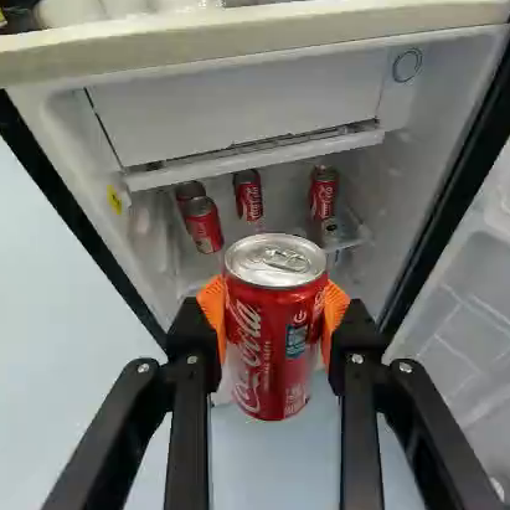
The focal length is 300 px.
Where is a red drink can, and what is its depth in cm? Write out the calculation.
Location: (200, 212)
Opposite edges: (196, 197), (210, 254)
Size in pixels = √((210 − 196)² + (254 − 197)²) = 59 px
Actual size ≈ 11.2 cm
Depth = focal length × actual size ÷ size in pixels = 300 × 11.2 ÷ 59 = 56.9 cm
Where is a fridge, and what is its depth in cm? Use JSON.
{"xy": [484, 122], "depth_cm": 32.5}
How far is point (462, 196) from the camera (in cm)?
38.5
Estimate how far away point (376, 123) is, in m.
0.417
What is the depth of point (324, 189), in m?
0.592
